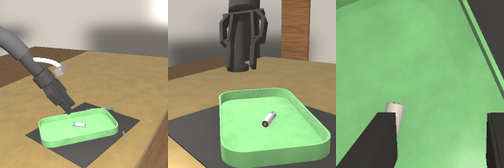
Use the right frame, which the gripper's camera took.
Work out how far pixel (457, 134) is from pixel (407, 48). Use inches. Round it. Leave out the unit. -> 3
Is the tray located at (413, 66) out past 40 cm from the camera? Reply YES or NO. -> NO.
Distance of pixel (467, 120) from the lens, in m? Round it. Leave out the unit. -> 0.25
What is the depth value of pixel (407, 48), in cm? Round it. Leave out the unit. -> 28
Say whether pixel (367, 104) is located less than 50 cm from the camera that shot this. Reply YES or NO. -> YES.
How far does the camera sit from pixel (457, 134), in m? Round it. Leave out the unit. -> 0.25
